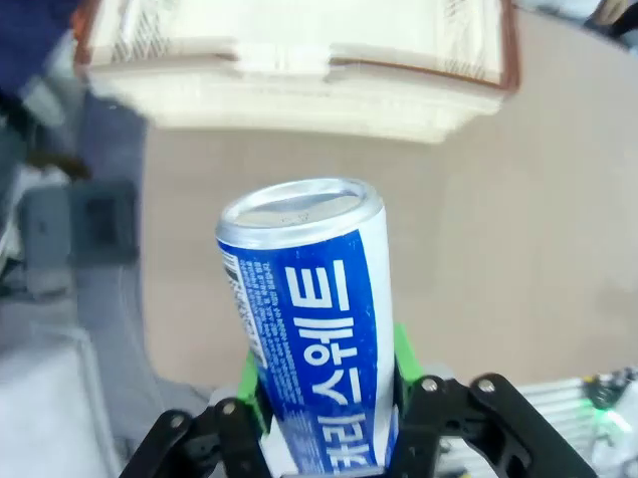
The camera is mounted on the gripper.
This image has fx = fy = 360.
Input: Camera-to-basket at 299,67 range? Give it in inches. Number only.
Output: 10.2
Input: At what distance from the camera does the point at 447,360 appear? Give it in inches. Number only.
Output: 19.0
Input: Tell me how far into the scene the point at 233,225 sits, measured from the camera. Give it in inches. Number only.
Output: 4.0
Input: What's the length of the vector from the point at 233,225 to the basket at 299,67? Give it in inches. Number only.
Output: 7.9
